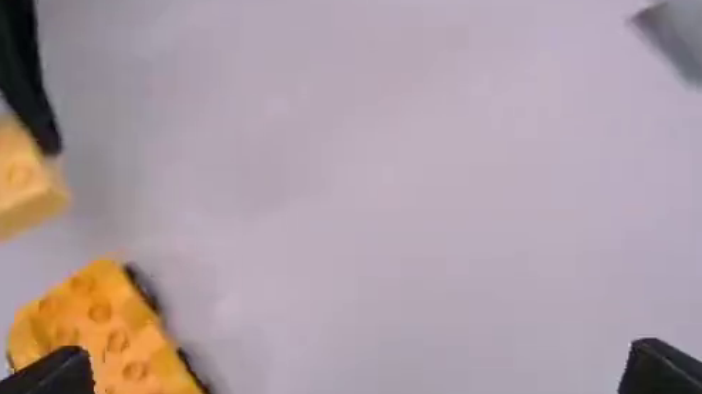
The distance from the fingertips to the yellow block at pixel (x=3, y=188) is 173 millimetres.
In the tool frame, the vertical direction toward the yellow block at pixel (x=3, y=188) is down.
